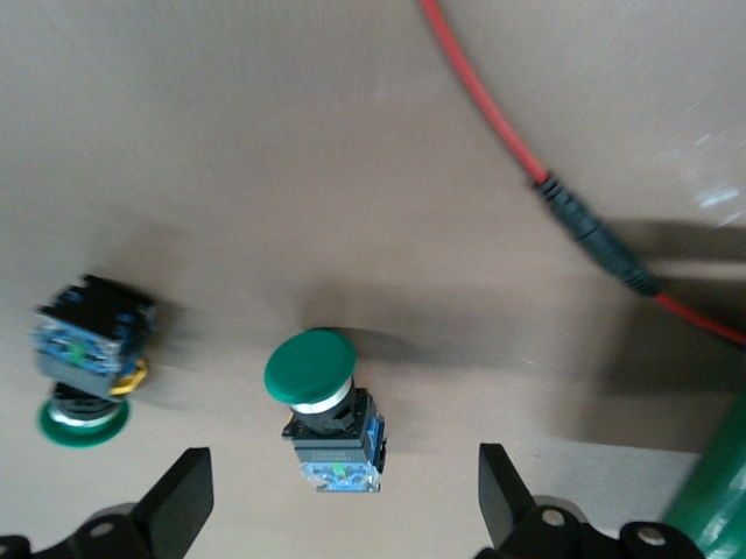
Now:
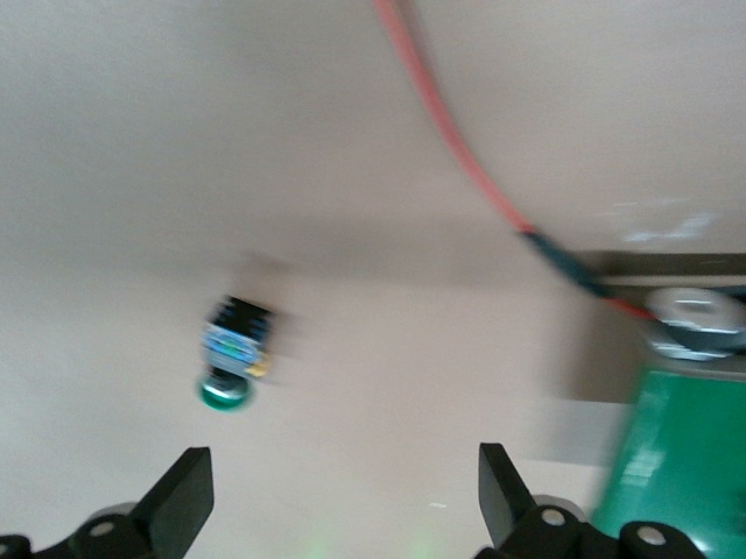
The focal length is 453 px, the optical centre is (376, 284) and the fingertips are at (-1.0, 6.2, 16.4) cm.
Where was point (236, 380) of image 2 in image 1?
[98, 402]
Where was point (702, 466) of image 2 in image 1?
out of view
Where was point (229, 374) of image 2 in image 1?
[84, 394]
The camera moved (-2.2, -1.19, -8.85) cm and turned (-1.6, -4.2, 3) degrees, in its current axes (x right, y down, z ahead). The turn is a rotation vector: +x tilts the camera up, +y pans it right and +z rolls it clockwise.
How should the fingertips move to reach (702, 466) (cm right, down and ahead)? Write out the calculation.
Same point in image 1: out of view, so can't triangulate
Estimated depth ≈ 21.7 cm
Right of the camera ≈ 15.8 cm
Down from the camera ≈ 8.8 cm
From the fingertips = (right, down, depth) − fingertips = (15.8, 8.8, 21.7) − (-1.0, 6.2, 16.4) = (16.8, 2.6, 5.3) cm
Between the fingers? no
